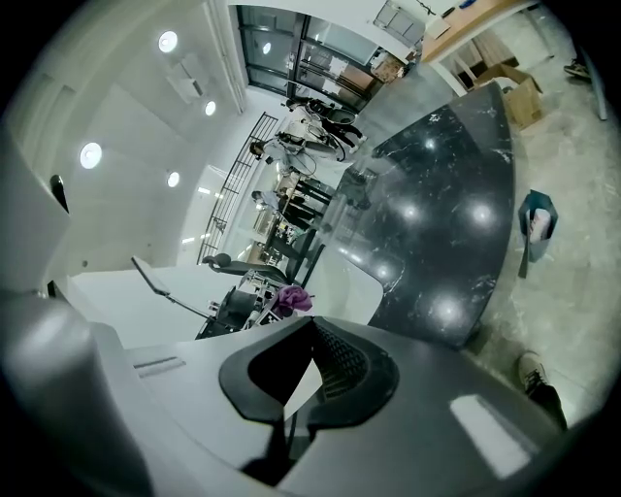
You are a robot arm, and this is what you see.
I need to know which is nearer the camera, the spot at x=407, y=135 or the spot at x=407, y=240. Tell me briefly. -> The spot at x=407, y=240, it seems.
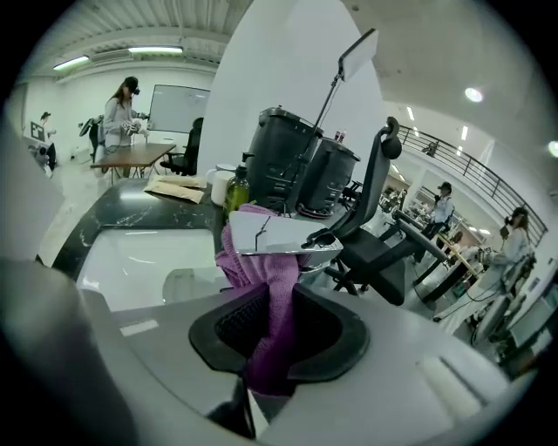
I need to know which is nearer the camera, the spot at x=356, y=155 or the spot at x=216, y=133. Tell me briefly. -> The spot at x=216, y=133, it seems.
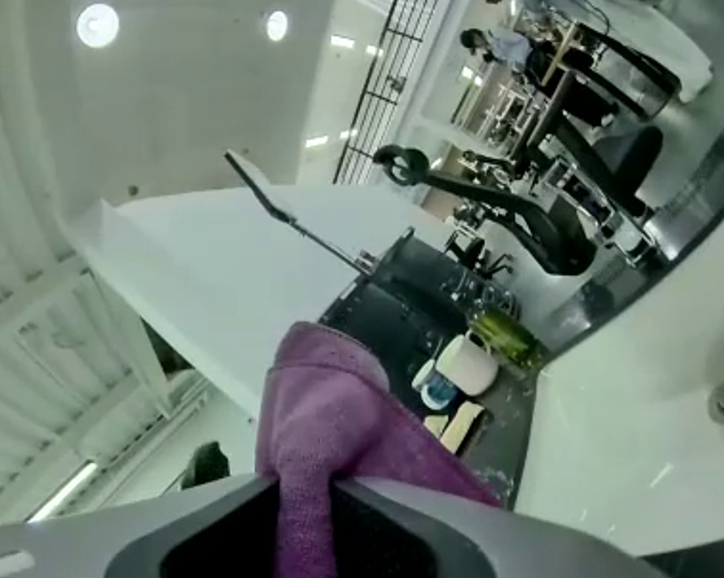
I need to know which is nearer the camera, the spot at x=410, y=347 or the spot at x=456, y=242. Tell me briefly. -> The spot at x=410, y=347, it seems.
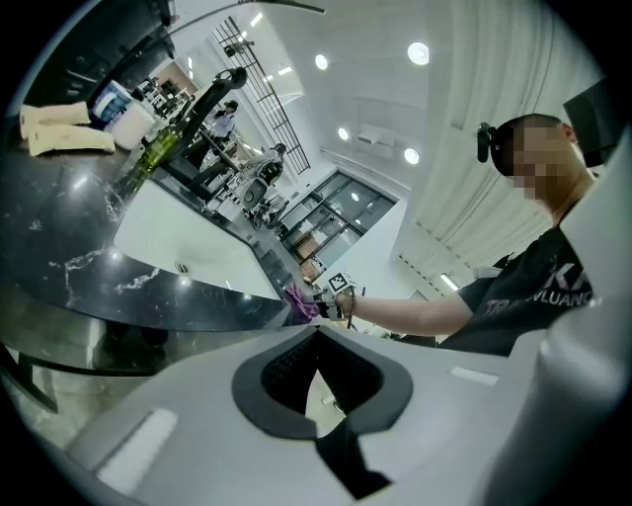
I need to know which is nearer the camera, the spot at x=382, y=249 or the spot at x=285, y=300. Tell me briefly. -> The spot at x=285, y=300, it seems.
